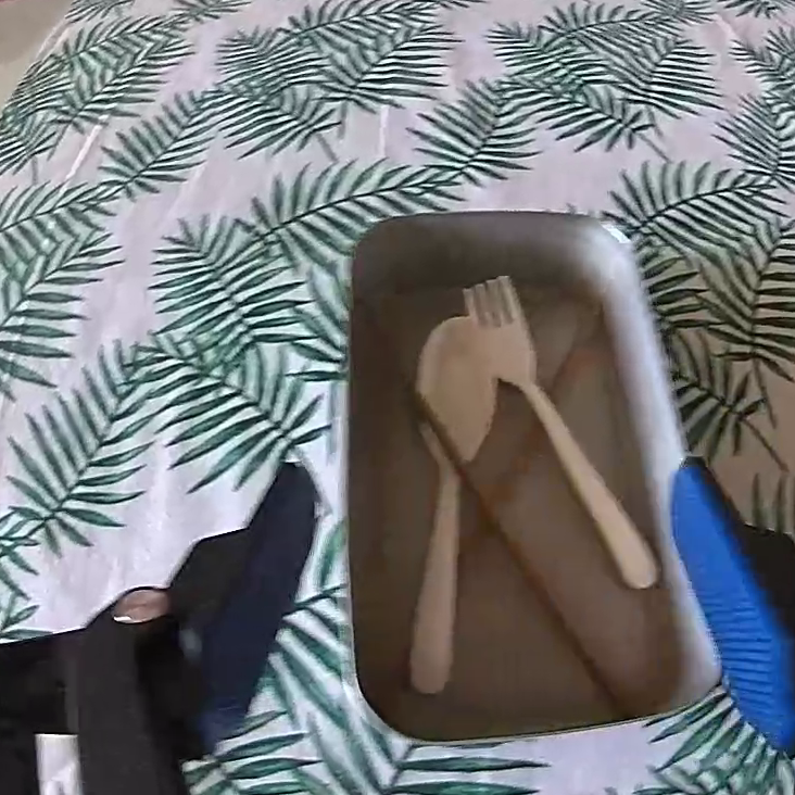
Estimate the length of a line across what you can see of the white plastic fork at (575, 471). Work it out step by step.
Actual size ≈ 14.8 cm
Endpoints: (477, 284), (637, 589)
Apparent size = √((637 − 477)² + (589 − 284)²) = 344 px
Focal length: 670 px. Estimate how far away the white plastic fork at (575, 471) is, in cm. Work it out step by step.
Distance from the camera = focal length × actual size ÷ apparent size = 670 × 14.8 ÷ 344 = 28.8 cm
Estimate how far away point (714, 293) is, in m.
0.348
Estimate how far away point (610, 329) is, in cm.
31.5
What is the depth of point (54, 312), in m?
0.300
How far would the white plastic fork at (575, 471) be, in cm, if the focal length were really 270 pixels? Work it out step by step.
Distance from the camera = focal length × actual size ÷ apparent size = 270 × 14.8 ÷ 344 = 11.6 cm
